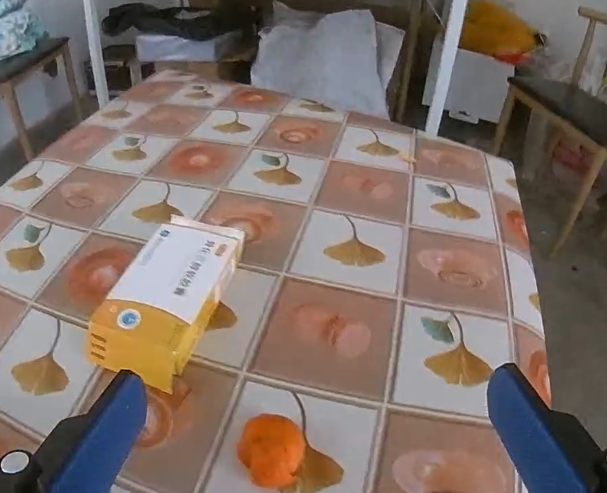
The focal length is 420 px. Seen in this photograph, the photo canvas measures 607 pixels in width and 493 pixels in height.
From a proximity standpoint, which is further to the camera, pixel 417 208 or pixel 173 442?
pixel 417 208

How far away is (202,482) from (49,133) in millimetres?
1742

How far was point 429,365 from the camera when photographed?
0.926 feet

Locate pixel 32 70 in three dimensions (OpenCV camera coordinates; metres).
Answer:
(-0.877, -0.570, 1.074)

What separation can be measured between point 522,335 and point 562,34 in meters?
2.17

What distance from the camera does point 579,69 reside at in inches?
43.74

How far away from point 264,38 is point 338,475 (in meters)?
1.34

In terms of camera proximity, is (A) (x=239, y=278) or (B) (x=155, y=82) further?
(B) (x=155, y=82)

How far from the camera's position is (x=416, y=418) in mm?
250

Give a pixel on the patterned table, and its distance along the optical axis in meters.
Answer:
[359,344], 0.295 meters

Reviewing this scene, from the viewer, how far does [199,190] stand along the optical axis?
1.414 feet

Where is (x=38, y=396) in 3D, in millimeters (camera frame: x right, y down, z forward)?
(-185, 103, 240)

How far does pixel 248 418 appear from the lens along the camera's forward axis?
248mm

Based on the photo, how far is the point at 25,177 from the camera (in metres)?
0.43

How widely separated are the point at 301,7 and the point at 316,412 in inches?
73.57

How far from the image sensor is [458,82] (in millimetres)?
1632

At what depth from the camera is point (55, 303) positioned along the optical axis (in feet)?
1.00

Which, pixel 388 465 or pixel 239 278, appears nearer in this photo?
pixel 388 465

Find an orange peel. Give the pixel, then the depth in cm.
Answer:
(272, 450), 21.0 cm
